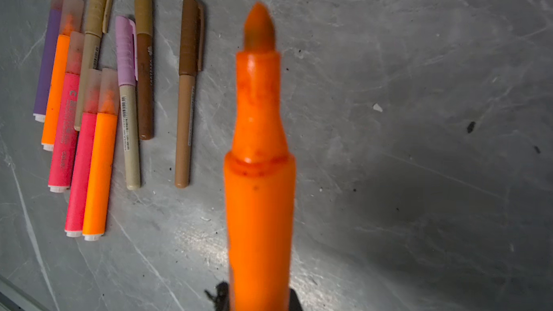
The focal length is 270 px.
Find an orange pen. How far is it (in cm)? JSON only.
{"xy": [71, 3], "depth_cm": 24.6}
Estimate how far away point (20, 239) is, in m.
0.258
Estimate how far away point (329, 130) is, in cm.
17.9
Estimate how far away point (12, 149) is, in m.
0.271
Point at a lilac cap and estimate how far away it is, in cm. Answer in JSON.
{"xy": [125, 25], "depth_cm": 22.5}
